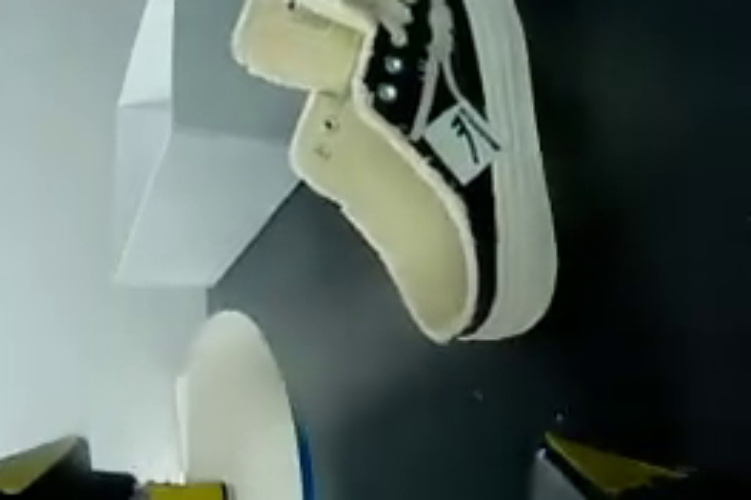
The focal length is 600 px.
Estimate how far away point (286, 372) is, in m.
0.593
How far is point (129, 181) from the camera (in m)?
0.831
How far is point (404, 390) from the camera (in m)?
0.407
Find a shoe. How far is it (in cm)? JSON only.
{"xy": [415, 135], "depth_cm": 27.4}
